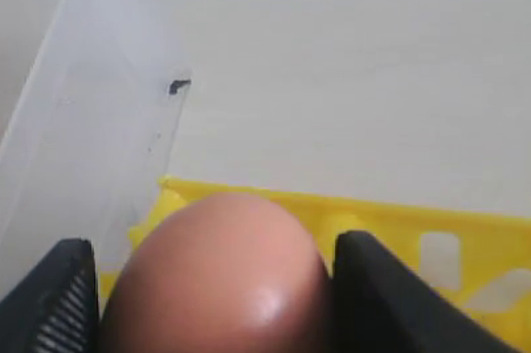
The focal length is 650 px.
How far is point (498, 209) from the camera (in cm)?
18.4
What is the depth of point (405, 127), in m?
0.205
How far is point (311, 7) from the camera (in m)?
0.242
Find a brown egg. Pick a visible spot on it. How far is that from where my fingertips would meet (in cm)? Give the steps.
Where the fingertips would meet: pixel (213, 286), depth ≈ 12.0 cm
Brown egg: pixel (216, 349), depth ≈ 9.5 cm
Forward = object depth - fingertip depth = 9.5 - 12.0 = -2.5 cm
Right of the fingertips ≈ 0.0 cm
Down from the fingertips ≈ 0.2 cm
Total distance = √(forward² + right² + down²) = √((-2.5)² + 0.0² + 0.2²) = 2.5 cm
